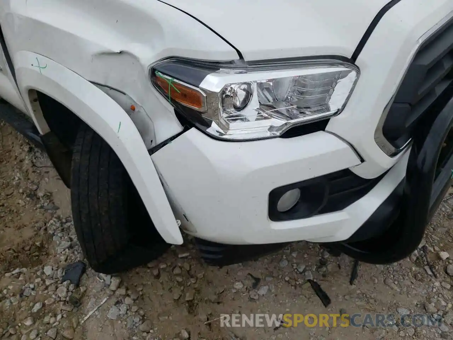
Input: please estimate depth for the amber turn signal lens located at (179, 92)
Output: 165 cm
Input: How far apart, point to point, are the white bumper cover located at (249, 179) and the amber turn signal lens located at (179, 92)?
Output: 32 cm
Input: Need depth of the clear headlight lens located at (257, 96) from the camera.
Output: 166 cm
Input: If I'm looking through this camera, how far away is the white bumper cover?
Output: 165 cm
